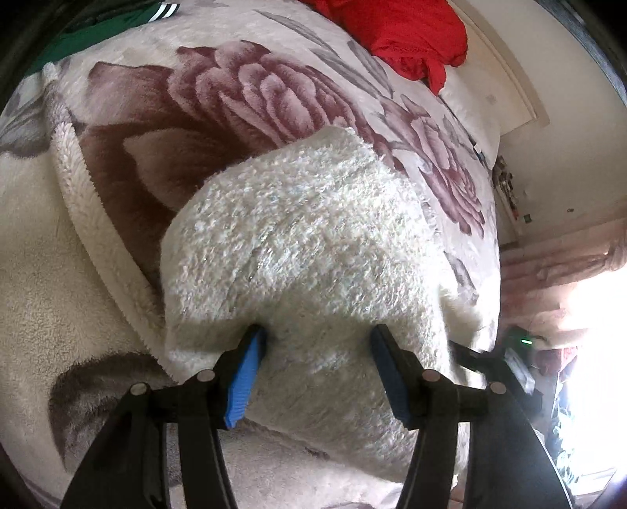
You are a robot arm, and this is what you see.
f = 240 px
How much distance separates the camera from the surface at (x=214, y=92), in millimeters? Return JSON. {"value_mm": 197}
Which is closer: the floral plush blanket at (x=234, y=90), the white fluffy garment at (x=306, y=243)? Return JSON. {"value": "white fluffy garment"}
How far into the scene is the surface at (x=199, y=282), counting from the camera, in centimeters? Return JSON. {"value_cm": 12.4}
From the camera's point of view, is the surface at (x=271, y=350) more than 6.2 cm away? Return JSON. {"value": true}
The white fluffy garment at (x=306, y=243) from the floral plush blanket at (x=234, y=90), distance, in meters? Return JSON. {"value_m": 0.222}
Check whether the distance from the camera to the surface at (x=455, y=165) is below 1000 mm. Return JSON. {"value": true}
